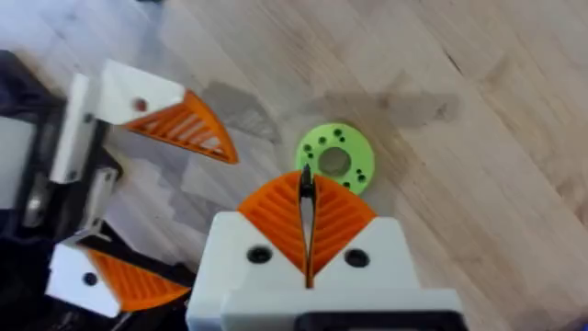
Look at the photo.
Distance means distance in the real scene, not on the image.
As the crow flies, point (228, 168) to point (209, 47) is 0.143 m.
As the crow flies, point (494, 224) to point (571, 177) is 0.097 m.
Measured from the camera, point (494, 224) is 0.396 m away.
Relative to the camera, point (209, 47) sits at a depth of 0.385 m.
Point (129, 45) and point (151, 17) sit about 0.043 m from each other.
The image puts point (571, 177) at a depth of 0.378 m.
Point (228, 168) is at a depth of 0.411 m.
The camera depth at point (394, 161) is 0.391 m.
